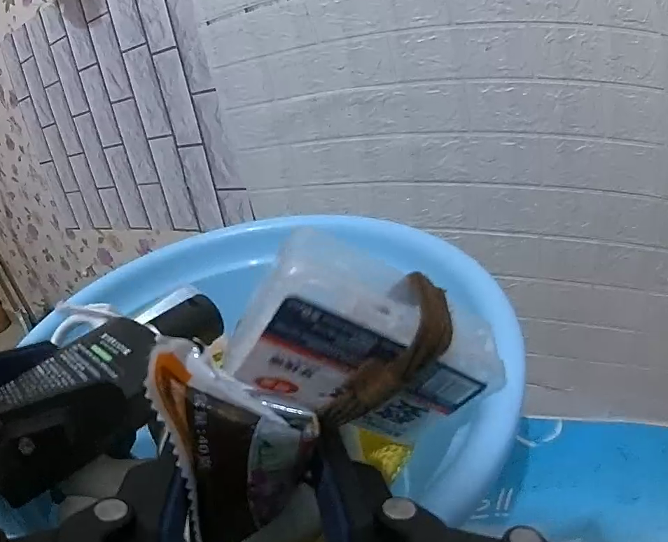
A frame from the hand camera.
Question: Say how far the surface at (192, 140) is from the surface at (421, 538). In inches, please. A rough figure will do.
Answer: 31 in

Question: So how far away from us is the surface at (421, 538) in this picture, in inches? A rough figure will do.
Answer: 3 in

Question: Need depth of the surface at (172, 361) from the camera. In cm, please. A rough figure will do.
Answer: 9 cm

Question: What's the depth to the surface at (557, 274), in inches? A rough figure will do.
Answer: 24 in

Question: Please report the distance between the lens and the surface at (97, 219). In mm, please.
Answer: 970 mm

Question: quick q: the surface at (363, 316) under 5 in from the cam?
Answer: yes

